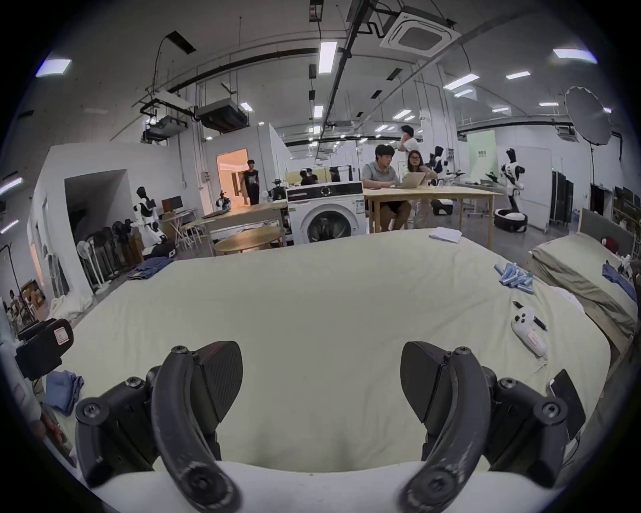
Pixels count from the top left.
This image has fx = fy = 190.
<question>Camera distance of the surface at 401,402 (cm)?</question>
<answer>Somewhere near 21.8 cm.</answer>
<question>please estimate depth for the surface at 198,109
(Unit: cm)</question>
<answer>I'd estimate 337.7 cm.</answer>
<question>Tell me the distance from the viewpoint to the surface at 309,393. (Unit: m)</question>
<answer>I'd say 0.259 m.</answer>
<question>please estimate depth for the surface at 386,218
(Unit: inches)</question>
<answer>I'd say 83.1 in.</answer>
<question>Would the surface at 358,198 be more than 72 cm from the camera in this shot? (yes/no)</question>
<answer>yes</answer>
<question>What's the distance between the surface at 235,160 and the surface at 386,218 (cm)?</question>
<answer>The distance is about 583.8 cm.</answer>
